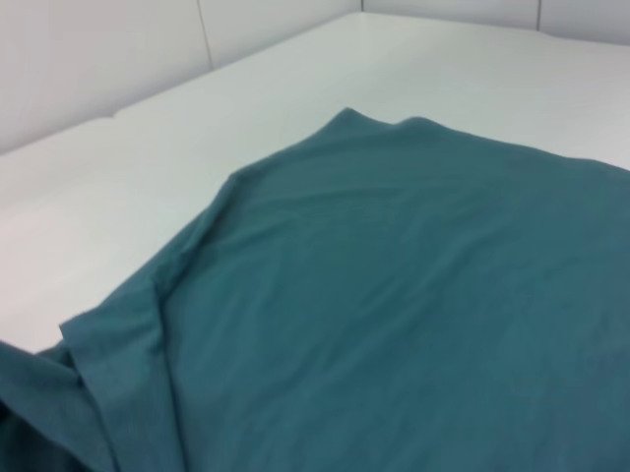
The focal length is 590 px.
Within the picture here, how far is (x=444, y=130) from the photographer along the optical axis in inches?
28.21

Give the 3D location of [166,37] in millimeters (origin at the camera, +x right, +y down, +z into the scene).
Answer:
(-250, -325, 974)

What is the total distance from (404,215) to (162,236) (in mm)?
242

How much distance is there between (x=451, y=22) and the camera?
111.3 cm

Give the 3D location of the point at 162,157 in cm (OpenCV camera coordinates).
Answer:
(-20.2, -10.2, 76.4)

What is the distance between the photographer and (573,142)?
0.665m

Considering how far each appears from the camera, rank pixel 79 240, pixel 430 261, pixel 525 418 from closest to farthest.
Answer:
pixel 525 418
pixel 430 261
pixel 79 240

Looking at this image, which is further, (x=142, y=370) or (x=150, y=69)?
(x=150, y=69)

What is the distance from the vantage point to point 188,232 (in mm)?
568

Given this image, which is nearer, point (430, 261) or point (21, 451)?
point (21, 451)

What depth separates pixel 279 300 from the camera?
487 mm

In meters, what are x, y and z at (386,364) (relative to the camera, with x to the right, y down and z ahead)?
(0.046, 0.088, 0.417)

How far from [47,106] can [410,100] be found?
52.8 cm

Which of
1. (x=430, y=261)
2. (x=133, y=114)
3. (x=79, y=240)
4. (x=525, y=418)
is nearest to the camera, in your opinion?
(x=525, y=418)

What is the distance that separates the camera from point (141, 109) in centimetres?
92.0

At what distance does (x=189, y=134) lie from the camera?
32.25 inches

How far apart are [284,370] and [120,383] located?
0.373 feet

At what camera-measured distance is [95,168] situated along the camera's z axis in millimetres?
758

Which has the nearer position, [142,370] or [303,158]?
[142,370]

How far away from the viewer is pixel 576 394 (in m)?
0.380

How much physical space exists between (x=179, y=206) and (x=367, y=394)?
1.133 ft

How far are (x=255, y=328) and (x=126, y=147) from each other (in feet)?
1.455

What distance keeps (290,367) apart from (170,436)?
0.092 metres
